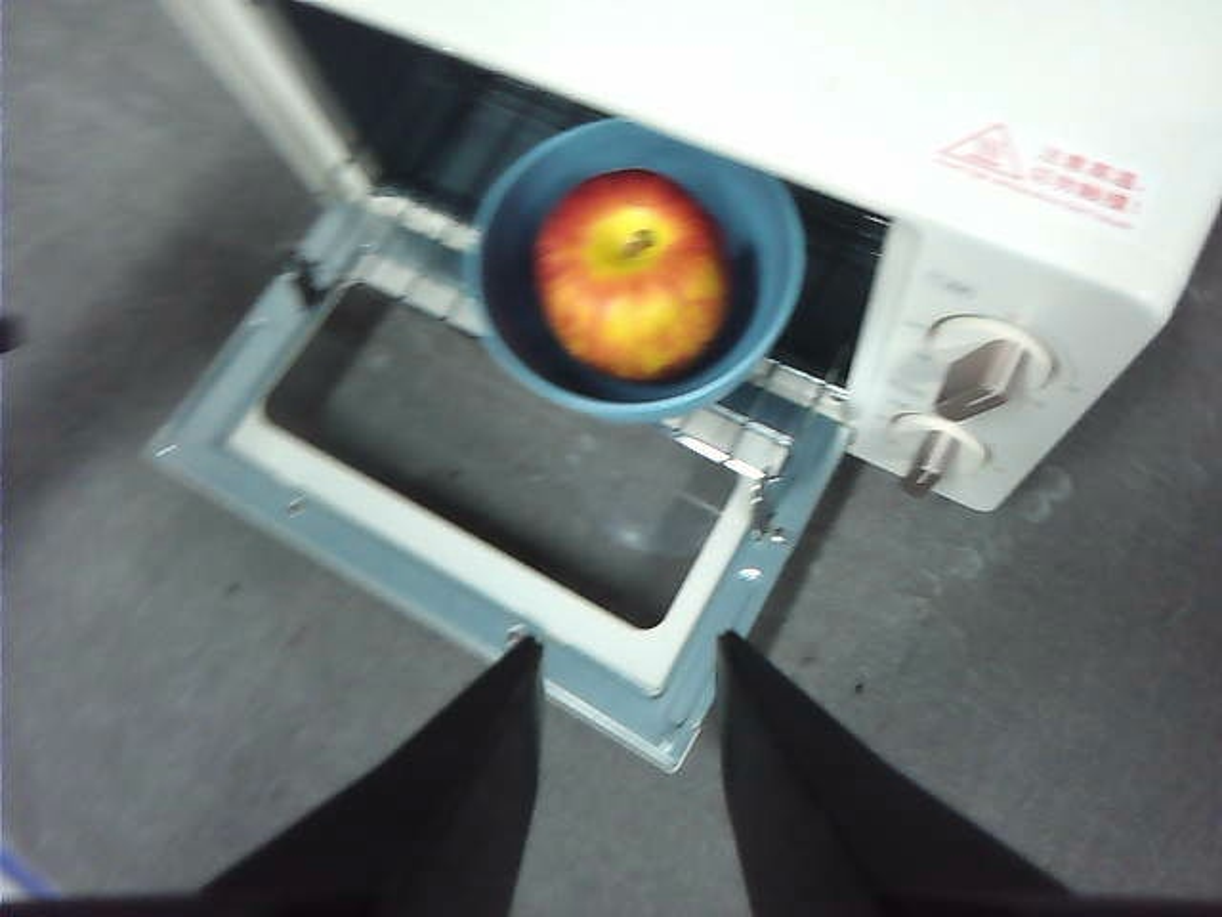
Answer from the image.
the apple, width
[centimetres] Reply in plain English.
Roughly 6.8 cm.
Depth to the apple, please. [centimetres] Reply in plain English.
Roughly 30.2 cm from the viewpoint.
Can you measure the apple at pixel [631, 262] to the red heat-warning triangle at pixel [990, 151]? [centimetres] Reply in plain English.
~12.2 cm
